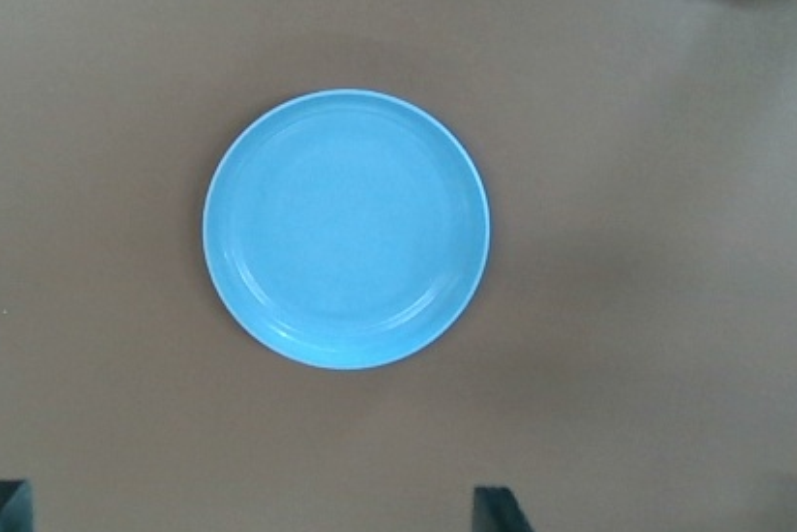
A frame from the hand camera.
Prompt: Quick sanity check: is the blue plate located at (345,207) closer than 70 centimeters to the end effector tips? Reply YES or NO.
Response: YES

